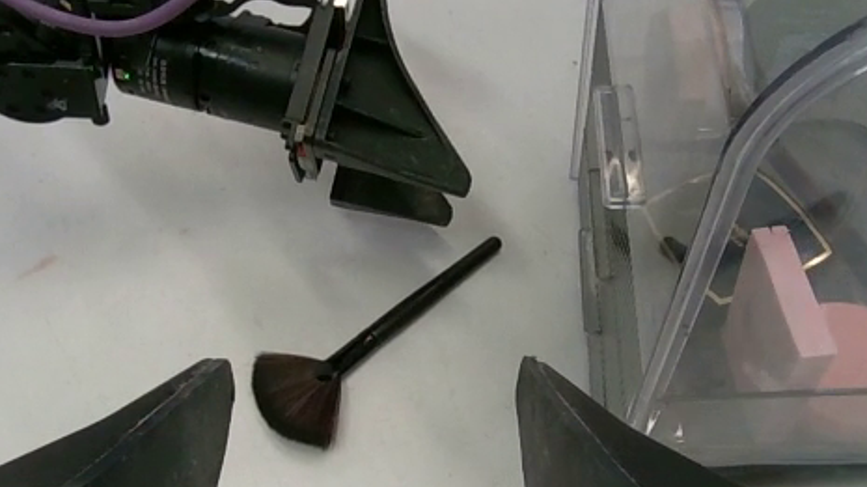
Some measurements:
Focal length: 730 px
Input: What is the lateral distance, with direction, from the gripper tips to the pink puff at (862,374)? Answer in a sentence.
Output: My estimate is 18.8 cm to the right.
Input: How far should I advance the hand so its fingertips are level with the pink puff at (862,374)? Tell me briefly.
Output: About 7.8 cm.
